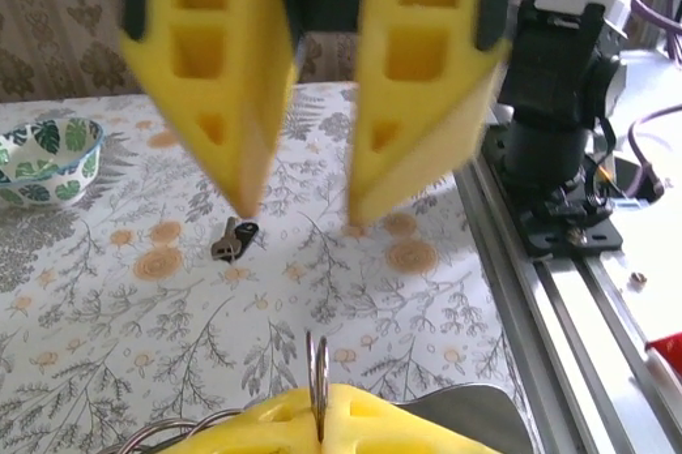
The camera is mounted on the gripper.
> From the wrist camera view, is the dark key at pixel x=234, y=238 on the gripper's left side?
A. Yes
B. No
A
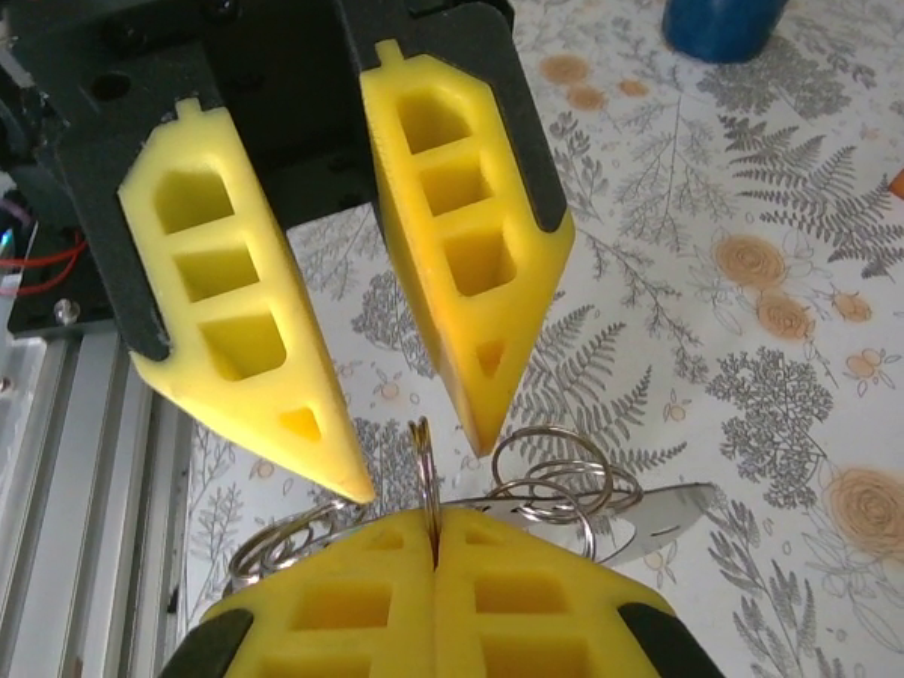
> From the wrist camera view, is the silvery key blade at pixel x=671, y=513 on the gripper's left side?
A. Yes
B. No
B
